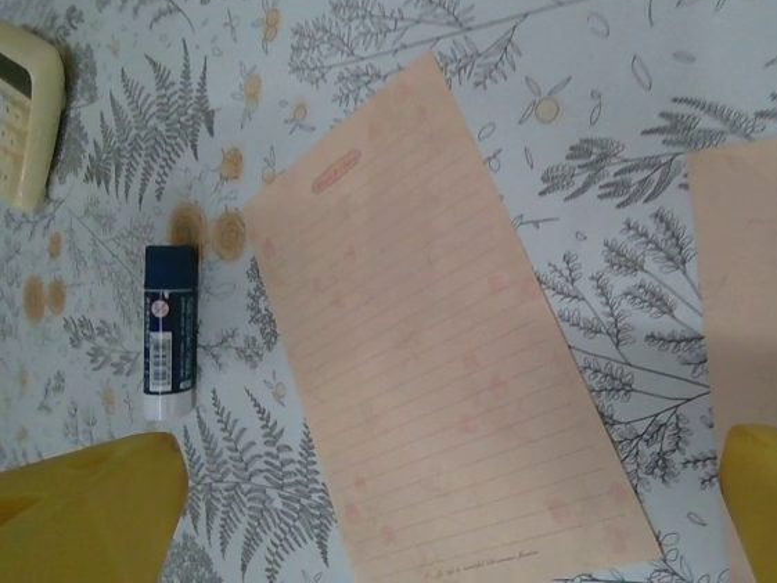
To close the sideways distance to the dark-blue glue stick at (x=171, y=335), should the arm shift left or right as seen by the wrist camera? Format: JSON
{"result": "left"}
To push the dark-blue glue stick at (x=171, y=335) aside, should the gripper travel along the right or left part of the frame? Format: JSON
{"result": "left"}
